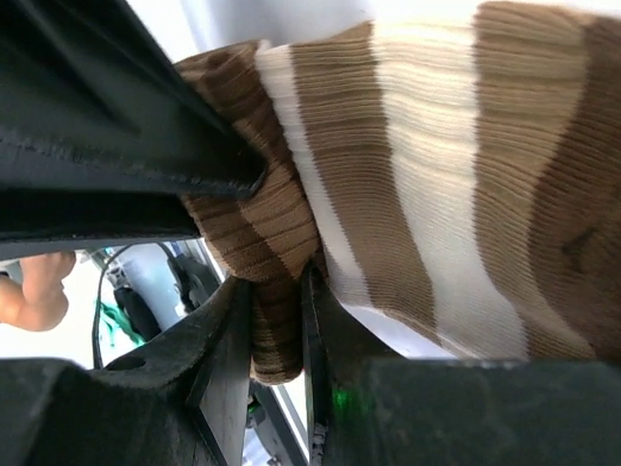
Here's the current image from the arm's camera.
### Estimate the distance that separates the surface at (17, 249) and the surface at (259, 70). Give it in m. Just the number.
0.069

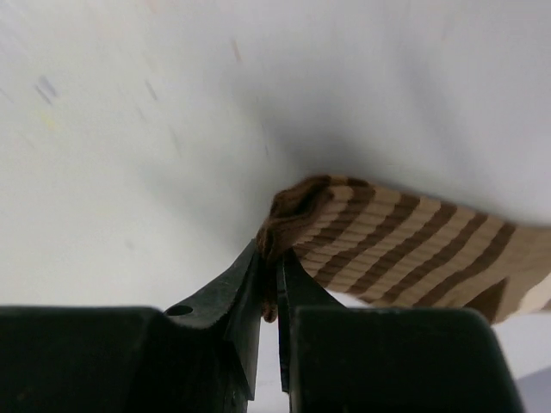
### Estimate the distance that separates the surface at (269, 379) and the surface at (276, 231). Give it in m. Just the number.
0.195

